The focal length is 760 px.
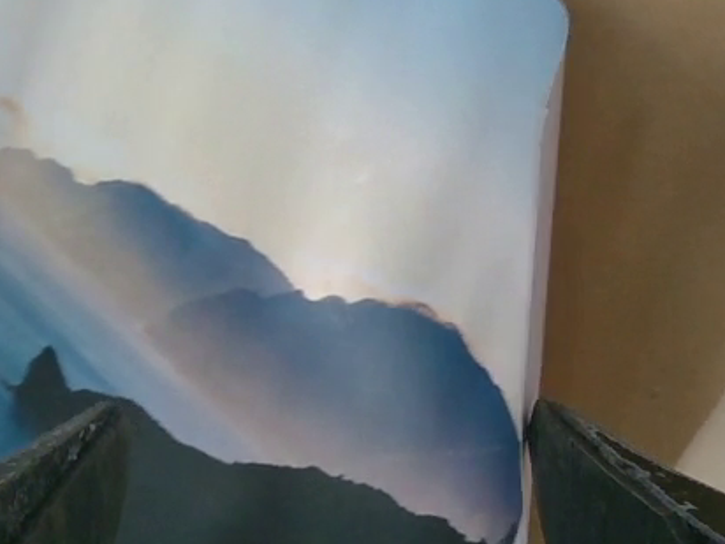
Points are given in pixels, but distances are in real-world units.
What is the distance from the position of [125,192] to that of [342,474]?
0.119 meters

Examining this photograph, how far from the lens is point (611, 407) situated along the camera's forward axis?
0.636 ft

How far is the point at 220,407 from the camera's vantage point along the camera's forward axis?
0.792 ft

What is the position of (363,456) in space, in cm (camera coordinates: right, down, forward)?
(0.0, 5.4, 22.1)

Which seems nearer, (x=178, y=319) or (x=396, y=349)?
(x=396, y=349)

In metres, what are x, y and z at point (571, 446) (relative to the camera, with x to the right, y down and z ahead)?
(0.034, 0.028, 0.122)

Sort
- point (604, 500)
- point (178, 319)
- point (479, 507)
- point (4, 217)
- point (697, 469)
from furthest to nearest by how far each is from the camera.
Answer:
point (4, 217)
point (178, 319)
point (479, 507)
point (697, 469)
point (604, 500)

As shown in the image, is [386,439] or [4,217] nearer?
[386,439]

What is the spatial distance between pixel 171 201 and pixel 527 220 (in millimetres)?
116

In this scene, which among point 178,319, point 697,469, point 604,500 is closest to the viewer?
point 604,500

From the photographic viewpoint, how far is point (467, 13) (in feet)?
0.687

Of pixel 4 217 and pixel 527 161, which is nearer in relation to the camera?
pixel 527 161

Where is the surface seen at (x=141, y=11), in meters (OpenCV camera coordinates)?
(-0.073, -0.086, 0.255)

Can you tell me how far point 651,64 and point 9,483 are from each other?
0.169 metres

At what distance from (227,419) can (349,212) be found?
0.253 feet

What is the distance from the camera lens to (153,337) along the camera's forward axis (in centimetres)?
25.2

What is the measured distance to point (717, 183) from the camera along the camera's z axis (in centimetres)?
18.4

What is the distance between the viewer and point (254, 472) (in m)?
0.236

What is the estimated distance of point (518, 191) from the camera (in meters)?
0.203

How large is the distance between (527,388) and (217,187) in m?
0.114

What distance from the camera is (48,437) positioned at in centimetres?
11.9

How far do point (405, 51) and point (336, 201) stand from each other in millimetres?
46

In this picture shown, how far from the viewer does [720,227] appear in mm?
184
